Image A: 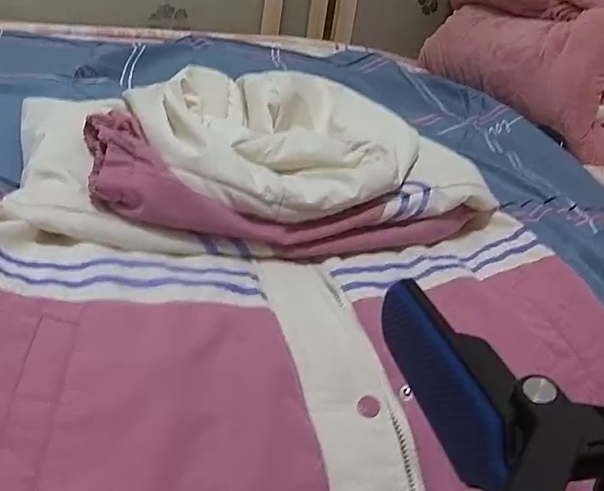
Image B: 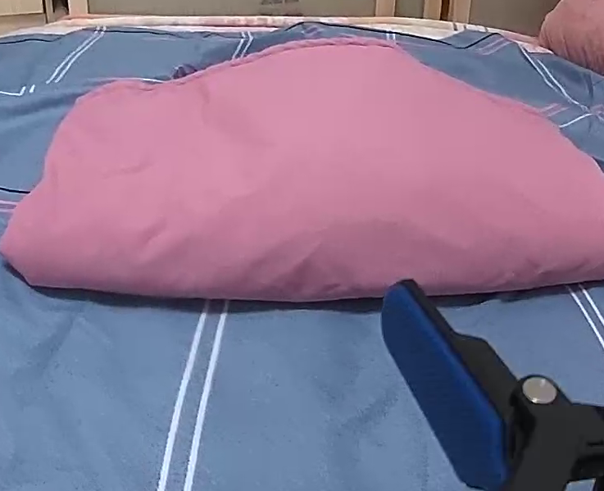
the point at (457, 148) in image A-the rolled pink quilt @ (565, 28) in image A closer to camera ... the point at (457, 148) in image A
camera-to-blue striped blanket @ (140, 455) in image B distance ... 0.248m
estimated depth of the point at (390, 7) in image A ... 1.360m
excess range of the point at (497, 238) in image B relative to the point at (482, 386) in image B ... 0.284m
